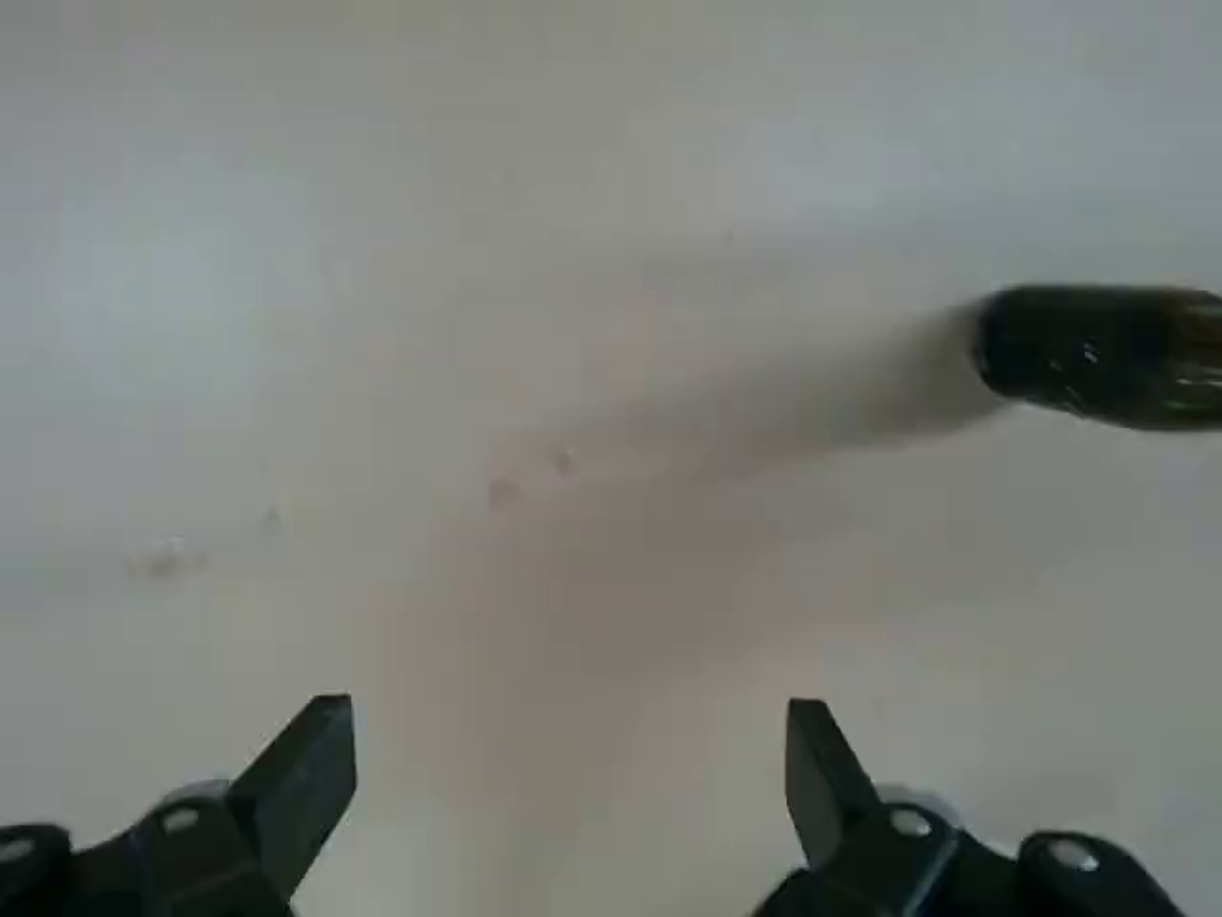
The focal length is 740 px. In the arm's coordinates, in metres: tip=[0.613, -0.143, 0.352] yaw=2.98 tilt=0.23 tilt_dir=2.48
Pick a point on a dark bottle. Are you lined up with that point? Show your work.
Dark bottle: at (1117, 354)
Spot straight below the gripper: (504, 423)
Gap right in the image ≈ 0.351 m
Gap up in the image ≈ 0.049 m
Image right, in the arm's axes = (cos(yaw), sin(yaw)) = (cos(2.98), sin(2.98)) = (-0.987, 0.161)
Image up, in the arm's axes = (-sin(yaw), cos(yaw)) = (-0.161, -0.987)
Move = gap right * image right + gap up * image up = 0.351 * (-0.987, 0.161) + 0.049 * (-0.161, -0.987) = (-0.354, 0.008) m
New position = tip + move = (0.613, -0.143) + (-0.354, 0.008) = (0.259, -0.135) m
Distance to move = sqrt((-0.354)^2 + 0.008^2) = 0.354 m
Lined up (within 0.02 m)? 0.354 >= 0.02, so no
